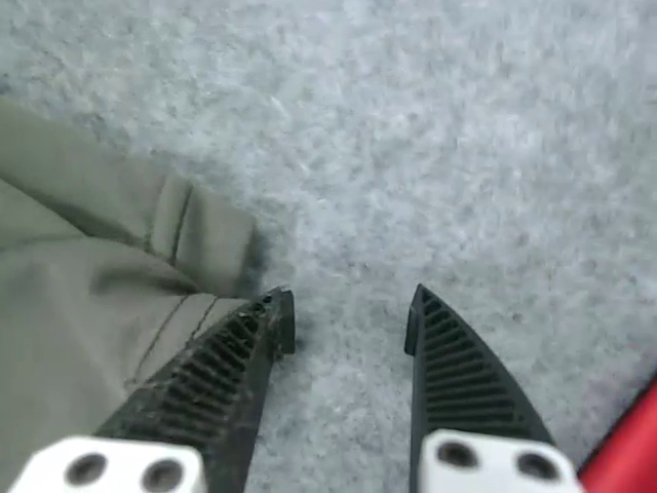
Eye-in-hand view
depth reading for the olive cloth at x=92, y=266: 0.128 m
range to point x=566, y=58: 0.131 m
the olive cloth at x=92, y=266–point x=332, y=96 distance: 0.081 m
